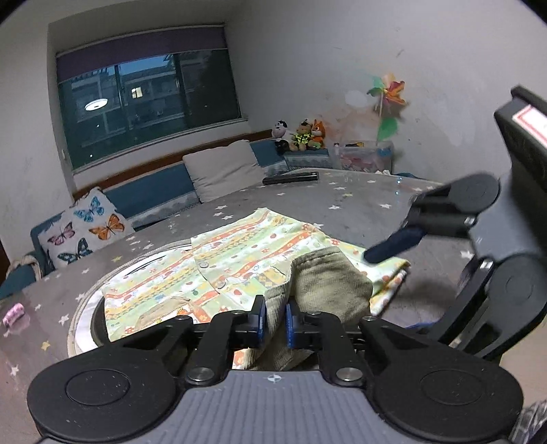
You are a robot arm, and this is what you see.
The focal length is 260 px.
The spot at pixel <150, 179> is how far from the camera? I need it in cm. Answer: I'd estimate 170.2 centimetres.
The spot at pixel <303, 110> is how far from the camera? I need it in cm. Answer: I'd estimate 210.4 centimetres.
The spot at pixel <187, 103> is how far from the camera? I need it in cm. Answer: I'd estimate 247.0 centimetres.
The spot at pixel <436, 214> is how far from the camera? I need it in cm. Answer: I'd estimate 17.3 centimetres.
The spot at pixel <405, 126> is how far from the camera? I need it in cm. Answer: I'd estimate 143.1 centimetres.
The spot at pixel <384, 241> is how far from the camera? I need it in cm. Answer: I'd estimate 21.4 centimetres.
